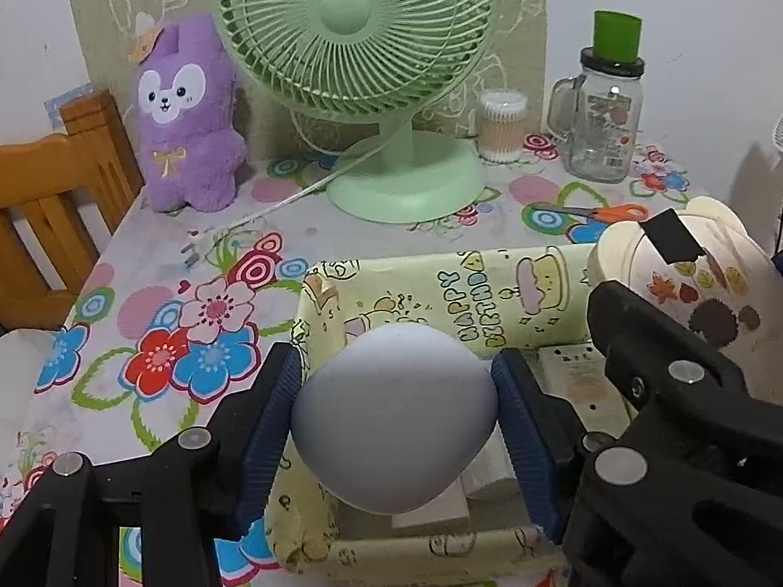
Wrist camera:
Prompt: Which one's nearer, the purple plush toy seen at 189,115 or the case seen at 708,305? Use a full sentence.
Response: Of the purple plush toy seen at 189,115 and the case seen at 708,305, the camera is closer to the case.

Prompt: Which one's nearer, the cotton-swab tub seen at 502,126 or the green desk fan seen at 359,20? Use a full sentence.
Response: Of the cotton-swab tub seen at 502,126 and the green desk fan seen at 359,20, the camera is closer to the green desk fan.

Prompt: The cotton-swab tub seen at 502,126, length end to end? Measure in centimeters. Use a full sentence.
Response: Measured end to end, the cotton-swab tub seen at 502,126 is approximately 8.8 cm.

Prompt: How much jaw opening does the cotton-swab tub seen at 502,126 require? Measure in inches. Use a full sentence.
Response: To grasp the cotton-swab tub seen at 502,126, the gripper must open about 2.2 in.

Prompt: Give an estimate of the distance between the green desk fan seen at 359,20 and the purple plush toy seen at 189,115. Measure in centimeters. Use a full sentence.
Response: From the green desk fan seen at 359,20 to the purple plush toy seen at 189,115 it is 24.6 cm.

